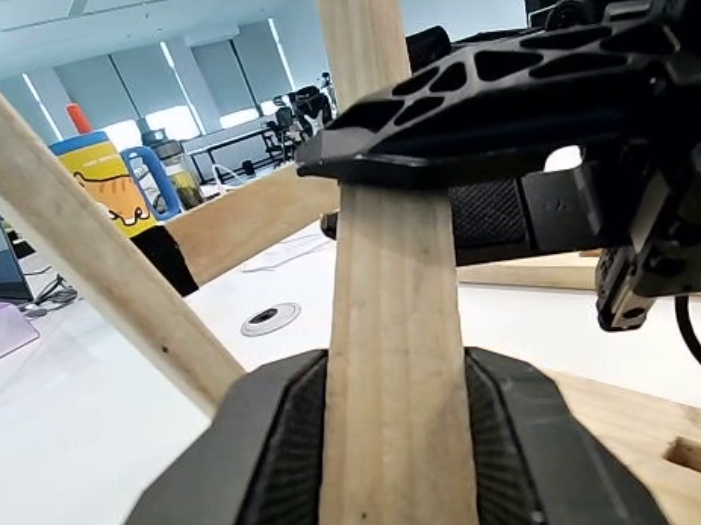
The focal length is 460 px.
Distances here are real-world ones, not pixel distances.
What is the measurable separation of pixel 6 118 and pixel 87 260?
1.54 inches

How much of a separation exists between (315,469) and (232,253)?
114 millimetres

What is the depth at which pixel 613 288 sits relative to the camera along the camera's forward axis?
0.407 feet

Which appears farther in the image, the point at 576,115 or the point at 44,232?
the point at 44,232

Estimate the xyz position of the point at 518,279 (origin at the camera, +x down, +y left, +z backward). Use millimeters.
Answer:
(13, -129, -343)

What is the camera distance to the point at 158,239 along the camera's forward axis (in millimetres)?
163

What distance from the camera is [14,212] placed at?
132mm

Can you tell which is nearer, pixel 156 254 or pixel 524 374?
pixel 524 374

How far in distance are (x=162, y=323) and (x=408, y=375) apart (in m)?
0.096

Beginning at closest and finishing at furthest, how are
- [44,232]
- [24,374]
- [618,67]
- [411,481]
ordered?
[411,481]
[618,67]
[44,232]
[24,374]

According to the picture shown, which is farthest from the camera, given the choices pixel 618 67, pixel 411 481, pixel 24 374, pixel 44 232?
pixel 24 374

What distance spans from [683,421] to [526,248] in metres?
0.096

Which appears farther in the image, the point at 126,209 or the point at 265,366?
the point at 126,209

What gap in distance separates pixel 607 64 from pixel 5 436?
48.9cm

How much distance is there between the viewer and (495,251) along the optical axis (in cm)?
14.2

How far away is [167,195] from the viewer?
2.270 ft

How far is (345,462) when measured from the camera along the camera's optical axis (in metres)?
0.077

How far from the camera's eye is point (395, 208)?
10.9cm

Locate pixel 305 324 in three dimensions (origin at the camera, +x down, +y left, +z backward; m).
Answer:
(0.055, 0.040, -0.405)

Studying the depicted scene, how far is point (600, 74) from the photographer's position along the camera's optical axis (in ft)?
0.319

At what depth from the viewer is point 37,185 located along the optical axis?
0.134 metres

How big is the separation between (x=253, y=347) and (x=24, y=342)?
44.4 centimetres

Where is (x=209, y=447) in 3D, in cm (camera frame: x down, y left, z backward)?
(2.6, 2.0, -6.4)
